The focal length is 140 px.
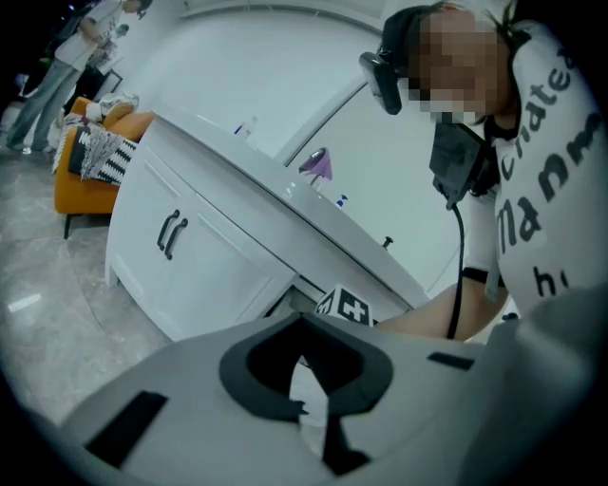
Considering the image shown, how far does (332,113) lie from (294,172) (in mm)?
533

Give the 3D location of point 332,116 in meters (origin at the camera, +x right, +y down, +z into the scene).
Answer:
(0.214, -0.904, 0.808)

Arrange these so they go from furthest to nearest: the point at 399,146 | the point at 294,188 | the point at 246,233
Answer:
1. the point at 399,146
2. the point at 246,233
3. the point at 294,188

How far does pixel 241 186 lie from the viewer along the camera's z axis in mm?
262

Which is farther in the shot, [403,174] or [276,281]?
[403,174]

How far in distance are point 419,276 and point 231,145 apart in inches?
54.88

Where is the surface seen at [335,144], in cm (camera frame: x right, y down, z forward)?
(22.2, -66.5, 84.1)

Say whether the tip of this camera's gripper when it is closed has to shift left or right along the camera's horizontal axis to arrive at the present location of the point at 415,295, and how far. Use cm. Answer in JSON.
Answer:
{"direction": "right", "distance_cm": 23.7}

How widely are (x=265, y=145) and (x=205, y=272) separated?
71.7cm

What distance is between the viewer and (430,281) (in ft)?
3.197

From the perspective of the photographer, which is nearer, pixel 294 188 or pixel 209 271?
pixel 294 188

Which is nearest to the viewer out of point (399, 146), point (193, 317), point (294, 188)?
point (294, 188)

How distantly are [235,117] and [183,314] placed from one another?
91.2 cm

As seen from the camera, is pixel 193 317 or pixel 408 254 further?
pixel 408 254

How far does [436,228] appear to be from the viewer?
91.1cm

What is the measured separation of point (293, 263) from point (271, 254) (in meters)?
0.047

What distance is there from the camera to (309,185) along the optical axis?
226 millimetres

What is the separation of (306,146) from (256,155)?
2.620 feet

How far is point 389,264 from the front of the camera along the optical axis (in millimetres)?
244

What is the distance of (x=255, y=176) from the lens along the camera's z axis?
0.741 feet

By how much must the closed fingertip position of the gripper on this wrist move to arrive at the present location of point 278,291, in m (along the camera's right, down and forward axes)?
(-0.059, 0.051, 0.186)

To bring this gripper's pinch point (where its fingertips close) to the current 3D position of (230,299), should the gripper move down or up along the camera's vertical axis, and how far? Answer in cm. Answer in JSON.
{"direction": "down", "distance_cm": 7.8}

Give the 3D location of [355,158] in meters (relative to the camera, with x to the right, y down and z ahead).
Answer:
(0.358, -0.578, 0.852)

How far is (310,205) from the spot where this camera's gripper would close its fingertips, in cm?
16.8

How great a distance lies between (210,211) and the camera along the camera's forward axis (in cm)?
27.2

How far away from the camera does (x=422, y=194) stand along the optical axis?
87.6 centimetres

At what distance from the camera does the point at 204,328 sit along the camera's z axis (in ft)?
1.051
